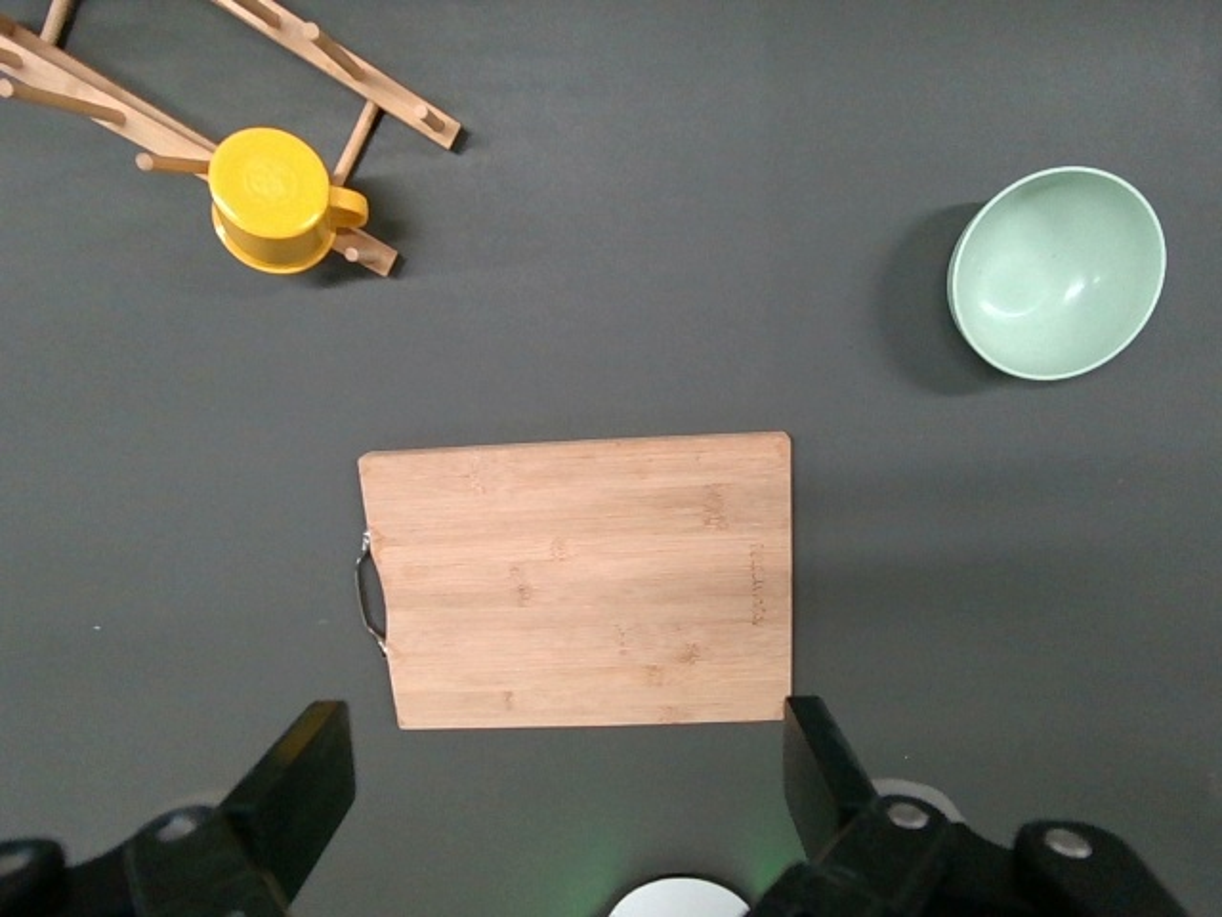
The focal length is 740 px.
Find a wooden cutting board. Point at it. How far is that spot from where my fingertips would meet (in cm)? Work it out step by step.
Where the fingertips would meet: at (570, 746), depth ≈ 16.4 cm
Wooden cutting board: at (575, 575), depth ≈ 59.0 cm
Ahead = object depth − fingertip depth = 59.0 − 16.4 = 42.6 cm
Right of the fingertips ≈ -2.2 cm
Down from the fingertips ≈ 2.5 cm
Straight-line distance = √(ahead² + right² + down²) = √(42.6² + (-2.2)² + 2.5²) = 42.7 cm
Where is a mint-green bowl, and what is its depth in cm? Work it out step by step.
Position in the image: (1054, 274)
Edges: (987, 202), (1130, 345)
Size in pixels = √((1130 − 987)² + (345 − 202)²) = 202 px
True size ≈ 13.8 cm
Depth = focal length × true size ÷ size in pixels = 740 × 13.8 ÷ 202 = 50.6 cm
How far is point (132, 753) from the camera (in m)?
0.657
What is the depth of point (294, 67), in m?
0.520
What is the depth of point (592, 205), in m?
0.533
